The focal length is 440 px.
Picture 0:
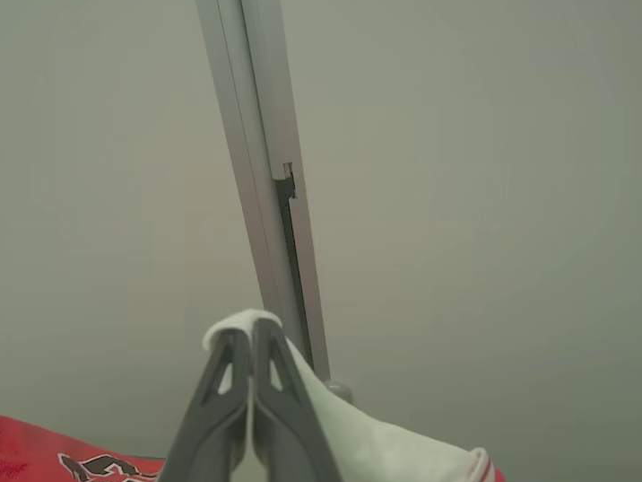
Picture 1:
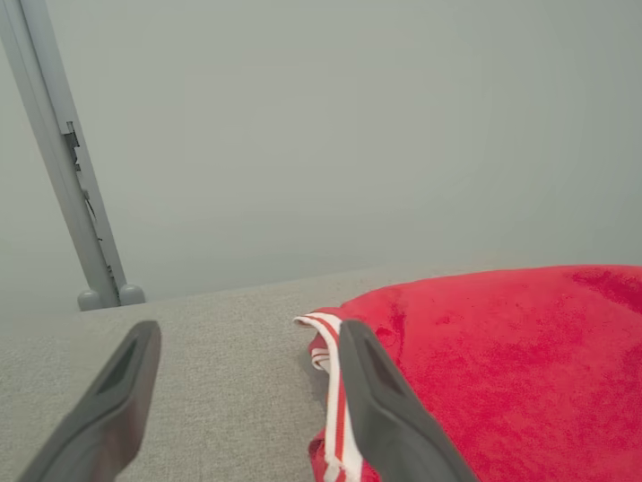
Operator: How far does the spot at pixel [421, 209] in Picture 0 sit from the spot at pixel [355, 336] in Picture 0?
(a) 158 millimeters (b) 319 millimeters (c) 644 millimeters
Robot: a
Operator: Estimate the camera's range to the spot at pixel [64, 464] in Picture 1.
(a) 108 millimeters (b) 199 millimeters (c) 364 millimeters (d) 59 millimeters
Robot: d
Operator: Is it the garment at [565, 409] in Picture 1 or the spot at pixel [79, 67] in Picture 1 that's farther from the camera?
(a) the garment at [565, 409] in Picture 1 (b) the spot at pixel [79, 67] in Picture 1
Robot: b
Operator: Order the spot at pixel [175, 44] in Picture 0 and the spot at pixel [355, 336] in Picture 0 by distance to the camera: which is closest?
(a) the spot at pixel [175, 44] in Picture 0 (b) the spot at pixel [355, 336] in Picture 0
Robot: a
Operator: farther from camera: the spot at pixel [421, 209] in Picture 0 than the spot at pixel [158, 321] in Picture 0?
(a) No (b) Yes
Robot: a
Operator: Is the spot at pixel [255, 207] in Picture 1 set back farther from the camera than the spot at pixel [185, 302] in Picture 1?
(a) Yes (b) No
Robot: a
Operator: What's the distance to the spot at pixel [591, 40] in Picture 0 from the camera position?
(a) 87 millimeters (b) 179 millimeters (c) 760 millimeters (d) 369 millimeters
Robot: d
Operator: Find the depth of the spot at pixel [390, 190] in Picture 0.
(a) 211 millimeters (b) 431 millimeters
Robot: b
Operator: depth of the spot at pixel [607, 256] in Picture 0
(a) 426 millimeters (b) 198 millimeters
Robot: a
